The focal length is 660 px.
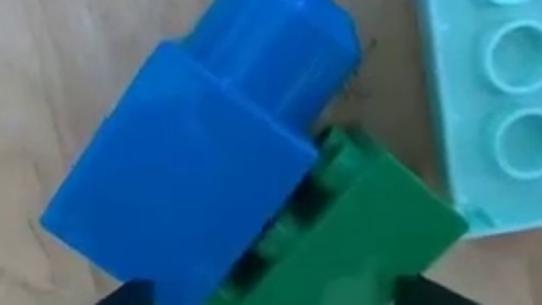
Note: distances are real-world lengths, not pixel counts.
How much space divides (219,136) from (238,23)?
1.8cm

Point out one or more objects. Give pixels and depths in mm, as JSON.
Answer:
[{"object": "green brick", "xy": [315, 301], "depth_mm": 118}, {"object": "pale teal brick", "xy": [516, 44], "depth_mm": 122}, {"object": "blue brick", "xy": [205, 144], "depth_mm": 105}]

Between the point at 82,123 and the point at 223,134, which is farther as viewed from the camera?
the point at 82,123

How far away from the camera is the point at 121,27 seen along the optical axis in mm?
132

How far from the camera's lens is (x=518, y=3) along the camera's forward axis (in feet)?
0.39

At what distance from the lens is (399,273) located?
0.12 m

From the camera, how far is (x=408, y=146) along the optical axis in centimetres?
14.0

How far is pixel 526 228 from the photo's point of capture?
132 millimetres

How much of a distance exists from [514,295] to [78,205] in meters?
0.10

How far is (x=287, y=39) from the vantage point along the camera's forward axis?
0.353ft

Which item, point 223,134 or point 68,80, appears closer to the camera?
point 223,134

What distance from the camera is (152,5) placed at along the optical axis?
0.13 meters

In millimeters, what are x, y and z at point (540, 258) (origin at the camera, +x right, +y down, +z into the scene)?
(57, 23, 144)

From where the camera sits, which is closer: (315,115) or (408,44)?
(315,115)

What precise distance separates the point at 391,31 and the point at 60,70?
67 mm

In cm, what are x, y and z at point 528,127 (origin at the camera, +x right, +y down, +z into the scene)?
(4.6, -0.4, 12.5)

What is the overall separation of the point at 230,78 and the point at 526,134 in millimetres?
57

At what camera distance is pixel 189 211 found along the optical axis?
0.11 metres
